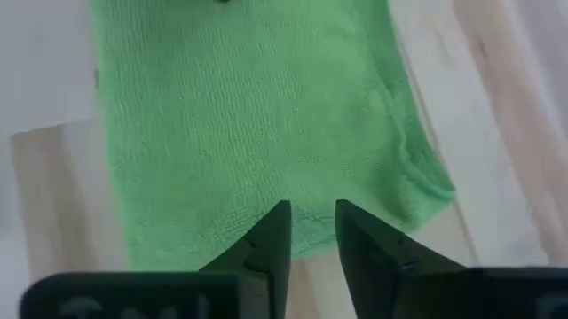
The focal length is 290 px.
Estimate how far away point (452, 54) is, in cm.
18.2
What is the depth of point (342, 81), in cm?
16.6
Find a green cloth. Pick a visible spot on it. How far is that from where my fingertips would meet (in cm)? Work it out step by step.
Where the fingertips would meet: pixel (313, 209), depth ≈ 10.9 cm
Green cloth: pixel (259, 107), depth ≈ 15.7 cm
Forward = object depth - fingertip depth = 15.7 - 10.9 = 4.8 cm
Right of the fingertips ≈ -2.4 cm
Down from the fingertips ≈ -4.7 cm
Straight-line distance = √(forward² + right² + down²) = √(4.8² + (-2.4)² + (-4.7)²) = 7.1 cm
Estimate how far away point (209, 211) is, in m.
0.145
